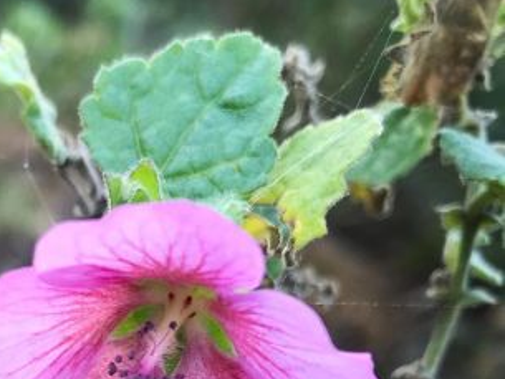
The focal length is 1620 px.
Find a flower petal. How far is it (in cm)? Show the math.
Pixel: (158, 247)
Edges: (40, 240), (262, 254)
Size in the image = √((262 - 40)² + (254 - 240)²) = 222 px
Real size ≈ 2.1 cm
Distance from the camera = focal length × real size / size in the image = 1620 × 2.1 / 222 = 15.3 cm
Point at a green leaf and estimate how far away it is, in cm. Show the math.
Pixel: (191, 116)
Edges: (83, 124), (280, 111)
Size in the image = √((280 - 83)² + (124 - 111)²) = 197 px
Real size ≈ 2.0 cm
Distance from the camera = focal length × real size / size in the image = 1620 × 2.0 / 197 = 16.4 cm
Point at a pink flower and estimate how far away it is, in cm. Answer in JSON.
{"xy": [158, 376], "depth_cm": 17.2}
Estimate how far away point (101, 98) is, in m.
0.169
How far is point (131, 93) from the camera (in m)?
0.169
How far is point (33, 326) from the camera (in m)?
0.168
